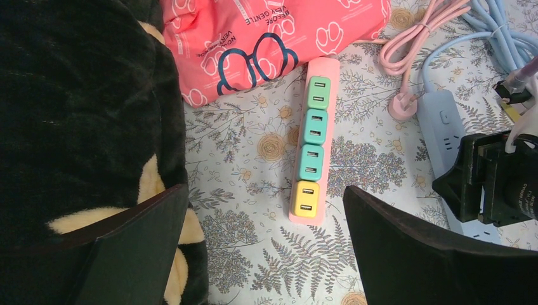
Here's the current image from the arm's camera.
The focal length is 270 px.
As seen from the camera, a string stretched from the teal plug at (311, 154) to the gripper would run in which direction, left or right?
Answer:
left
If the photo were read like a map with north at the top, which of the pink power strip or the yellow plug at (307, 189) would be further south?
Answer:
the yellow plug
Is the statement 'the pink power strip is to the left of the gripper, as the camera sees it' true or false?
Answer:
false
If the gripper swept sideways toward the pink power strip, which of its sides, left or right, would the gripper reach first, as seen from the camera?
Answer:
left
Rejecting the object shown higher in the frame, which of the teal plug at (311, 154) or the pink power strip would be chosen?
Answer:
the teal plug
